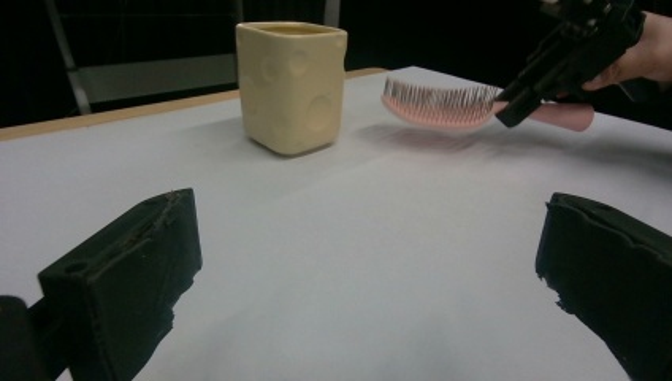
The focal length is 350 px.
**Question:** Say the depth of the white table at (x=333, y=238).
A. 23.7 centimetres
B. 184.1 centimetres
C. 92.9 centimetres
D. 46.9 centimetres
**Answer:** A

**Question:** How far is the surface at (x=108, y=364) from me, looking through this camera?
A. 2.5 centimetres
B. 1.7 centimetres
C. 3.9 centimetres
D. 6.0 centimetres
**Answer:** D

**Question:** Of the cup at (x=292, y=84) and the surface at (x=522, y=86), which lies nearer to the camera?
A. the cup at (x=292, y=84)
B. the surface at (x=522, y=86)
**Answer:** A

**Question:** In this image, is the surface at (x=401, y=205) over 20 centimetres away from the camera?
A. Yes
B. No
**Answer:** A

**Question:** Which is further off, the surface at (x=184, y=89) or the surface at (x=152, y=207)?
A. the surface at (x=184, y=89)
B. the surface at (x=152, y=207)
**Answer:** A

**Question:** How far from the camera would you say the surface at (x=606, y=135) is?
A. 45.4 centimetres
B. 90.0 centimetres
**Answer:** A

